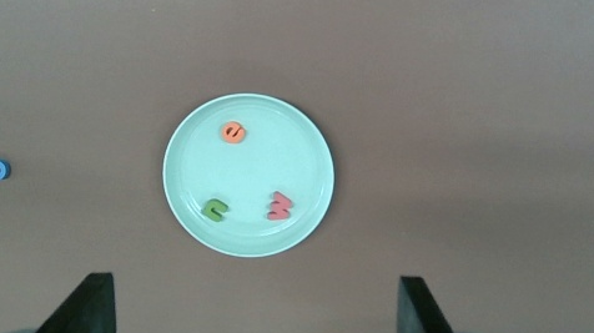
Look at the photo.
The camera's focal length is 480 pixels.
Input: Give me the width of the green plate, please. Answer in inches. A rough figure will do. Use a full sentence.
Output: Edge to edge, the green plate spans 8 inches.
